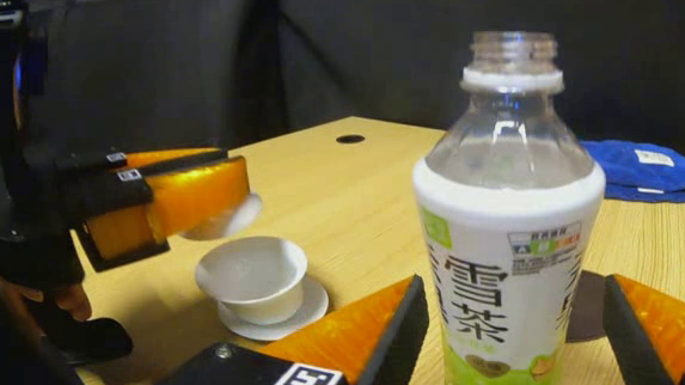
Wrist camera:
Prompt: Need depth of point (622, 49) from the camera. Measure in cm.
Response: 37.4 centimeters

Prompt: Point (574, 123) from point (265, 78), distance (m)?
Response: 0.785 meters

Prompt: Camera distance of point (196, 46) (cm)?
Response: 87.9 centimeters

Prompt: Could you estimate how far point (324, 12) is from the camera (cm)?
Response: 82.5 centimeters

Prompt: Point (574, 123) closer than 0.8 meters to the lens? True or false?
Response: true

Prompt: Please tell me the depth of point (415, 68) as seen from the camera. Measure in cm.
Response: 67.7 centimeters

